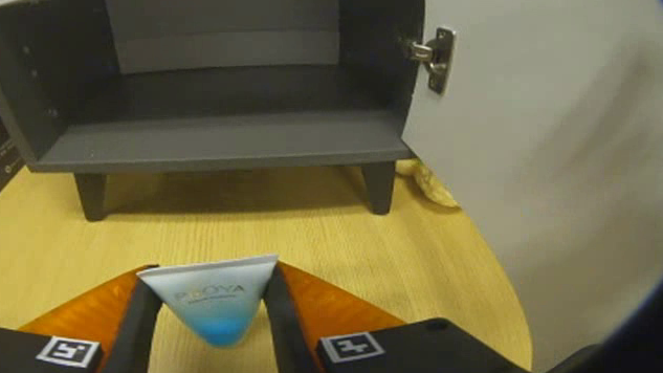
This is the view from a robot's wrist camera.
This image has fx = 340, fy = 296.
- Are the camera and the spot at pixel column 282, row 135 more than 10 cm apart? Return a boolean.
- true
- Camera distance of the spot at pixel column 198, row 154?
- 29.7 cm
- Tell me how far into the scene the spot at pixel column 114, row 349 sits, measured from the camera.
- 7.4 cm
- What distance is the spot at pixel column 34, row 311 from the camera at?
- 21.4 cm
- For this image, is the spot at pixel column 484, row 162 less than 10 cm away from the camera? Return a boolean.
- false
